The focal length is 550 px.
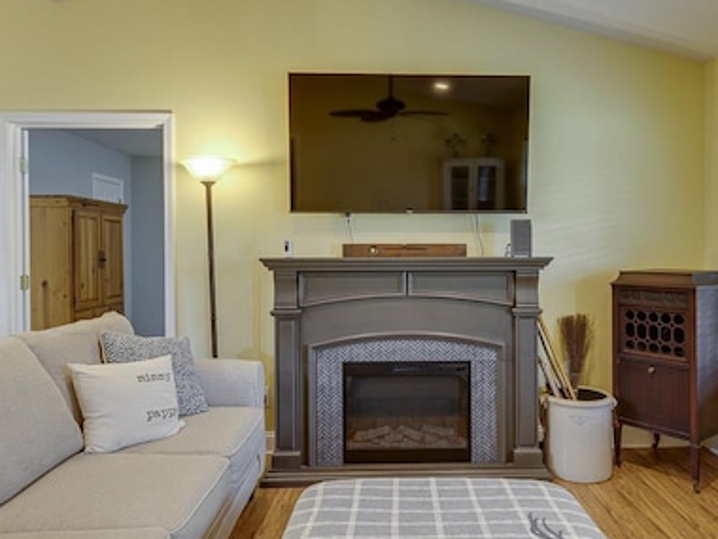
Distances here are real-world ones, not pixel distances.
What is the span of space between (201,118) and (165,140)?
26 centimetres

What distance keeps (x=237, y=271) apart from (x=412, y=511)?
2.16 metres

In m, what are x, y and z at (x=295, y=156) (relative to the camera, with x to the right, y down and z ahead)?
(-0.35, -0.66, 3.31)

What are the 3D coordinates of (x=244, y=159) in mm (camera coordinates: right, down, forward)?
(-672, -666, 3469)

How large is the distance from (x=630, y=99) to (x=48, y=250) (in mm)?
4589

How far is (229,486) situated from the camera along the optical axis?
7.22ft

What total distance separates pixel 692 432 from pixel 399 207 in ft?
6.58

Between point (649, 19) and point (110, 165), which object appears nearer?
point (649, 19)

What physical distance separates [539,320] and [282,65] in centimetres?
217

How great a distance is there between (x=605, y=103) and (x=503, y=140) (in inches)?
29.6

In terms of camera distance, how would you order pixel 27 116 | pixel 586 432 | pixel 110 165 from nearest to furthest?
pixel 586 432 → pixel 27 116 → pixel 110 165

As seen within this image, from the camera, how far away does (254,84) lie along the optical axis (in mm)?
3454

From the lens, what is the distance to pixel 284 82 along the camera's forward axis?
3.44m

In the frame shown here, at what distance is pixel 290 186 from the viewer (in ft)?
11.1

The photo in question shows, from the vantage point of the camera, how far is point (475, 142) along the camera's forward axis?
3.21 meters

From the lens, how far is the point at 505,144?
126 inches

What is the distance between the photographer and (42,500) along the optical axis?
1.80m

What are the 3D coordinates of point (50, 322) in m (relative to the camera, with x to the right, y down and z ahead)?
(-2.52, 0.44, 4.92)

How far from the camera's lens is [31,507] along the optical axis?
1760 millimetres

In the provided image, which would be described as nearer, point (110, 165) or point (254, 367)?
point (254, 367)

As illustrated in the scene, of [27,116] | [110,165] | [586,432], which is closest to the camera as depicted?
[586,432]

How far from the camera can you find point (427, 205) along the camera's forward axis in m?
3.26

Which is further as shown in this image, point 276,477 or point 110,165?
point 110,165
